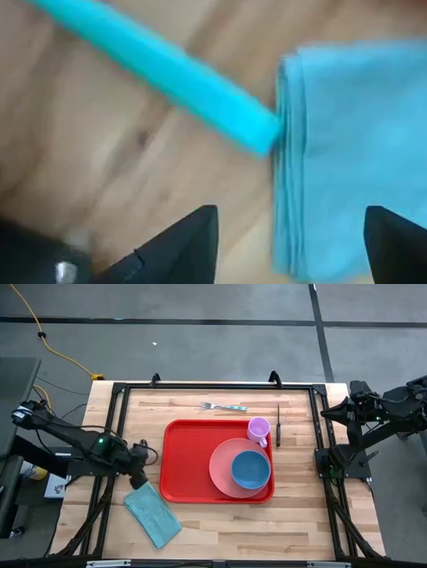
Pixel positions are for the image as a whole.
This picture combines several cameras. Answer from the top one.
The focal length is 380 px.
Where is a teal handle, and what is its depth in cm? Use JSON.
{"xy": [144, 57], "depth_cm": 14.5}
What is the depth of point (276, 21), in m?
0.160
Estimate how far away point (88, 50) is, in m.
0.145
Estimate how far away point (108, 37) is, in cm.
13.9
